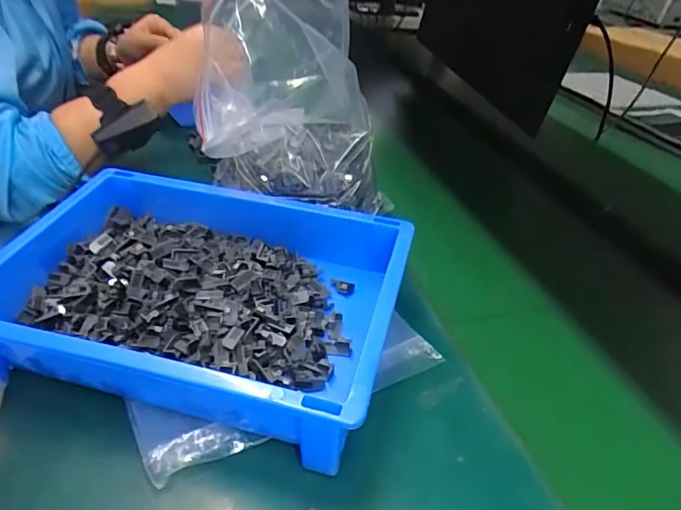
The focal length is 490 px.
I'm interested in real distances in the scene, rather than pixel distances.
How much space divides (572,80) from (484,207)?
625mm

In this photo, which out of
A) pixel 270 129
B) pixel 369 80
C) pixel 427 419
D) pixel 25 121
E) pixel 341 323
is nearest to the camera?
pixel 427 419

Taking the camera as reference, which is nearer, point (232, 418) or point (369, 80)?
point (232, 418)

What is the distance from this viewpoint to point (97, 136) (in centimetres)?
49.7

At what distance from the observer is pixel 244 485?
1.010ft

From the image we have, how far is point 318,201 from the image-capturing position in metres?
0.457

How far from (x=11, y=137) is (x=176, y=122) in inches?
9.36

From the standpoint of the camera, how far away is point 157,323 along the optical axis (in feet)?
1.211

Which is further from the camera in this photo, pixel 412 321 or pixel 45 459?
pixel 412 321

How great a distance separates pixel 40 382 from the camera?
355mm

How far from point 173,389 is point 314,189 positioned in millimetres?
214

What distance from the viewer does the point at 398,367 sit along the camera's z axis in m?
0.388

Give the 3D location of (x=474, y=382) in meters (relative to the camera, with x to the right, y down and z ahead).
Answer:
(0.106, 0.101, 0.392)

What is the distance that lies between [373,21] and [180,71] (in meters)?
1.150

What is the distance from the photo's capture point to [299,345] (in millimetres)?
366

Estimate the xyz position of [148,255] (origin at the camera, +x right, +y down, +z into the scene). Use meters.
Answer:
(-0.159, 0.001, 0.402)

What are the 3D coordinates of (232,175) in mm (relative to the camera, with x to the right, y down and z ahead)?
(-105, -77, 473)

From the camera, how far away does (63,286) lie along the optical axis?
16.06 inches

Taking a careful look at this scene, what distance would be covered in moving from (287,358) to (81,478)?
0.152 m

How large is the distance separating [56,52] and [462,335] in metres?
0.670

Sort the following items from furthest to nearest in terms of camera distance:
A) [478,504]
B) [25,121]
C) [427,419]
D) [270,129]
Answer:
[25,121] → [270,129] → [427,419] → [478,504]

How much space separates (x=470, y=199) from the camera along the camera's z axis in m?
0.812

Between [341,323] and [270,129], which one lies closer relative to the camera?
[341,323]
